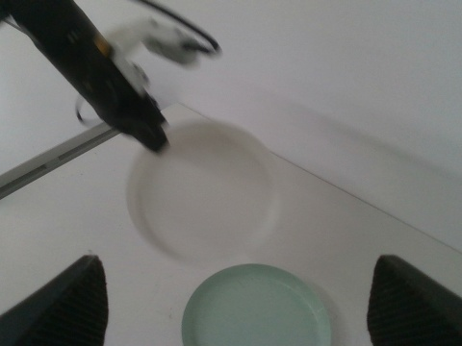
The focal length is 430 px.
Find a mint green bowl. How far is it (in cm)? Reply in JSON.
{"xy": [252, 308], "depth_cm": 57.5}
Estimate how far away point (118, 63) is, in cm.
40.0
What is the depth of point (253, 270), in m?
0.613
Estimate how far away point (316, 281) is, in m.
0.605
